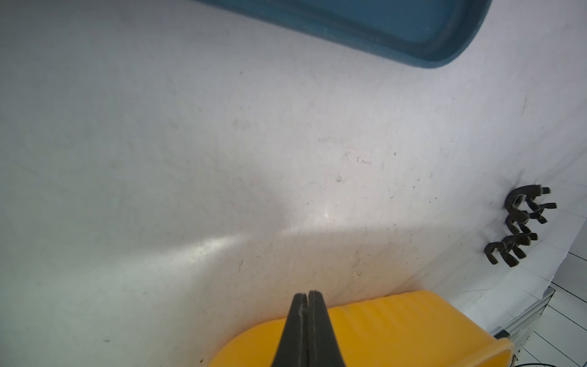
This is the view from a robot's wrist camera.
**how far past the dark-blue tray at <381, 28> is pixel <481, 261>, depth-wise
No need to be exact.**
Roughly 17 cm.

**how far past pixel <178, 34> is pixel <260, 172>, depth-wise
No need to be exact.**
Roughly 3 cm.

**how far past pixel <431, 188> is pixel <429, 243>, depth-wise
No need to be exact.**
Roughly 3 cm.

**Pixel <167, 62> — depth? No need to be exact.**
Roughly 7 cm.

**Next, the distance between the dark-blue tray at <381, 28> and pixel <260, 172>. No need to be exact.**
Roughly 8 cm.

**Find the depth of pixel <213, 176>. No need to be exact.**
Roughly 9 cm.

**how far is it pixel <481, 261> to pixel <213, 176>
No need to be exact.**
Roughly 32 cm.

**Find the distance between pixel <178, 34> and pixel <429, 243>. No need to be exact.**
Roughly 21 cm.

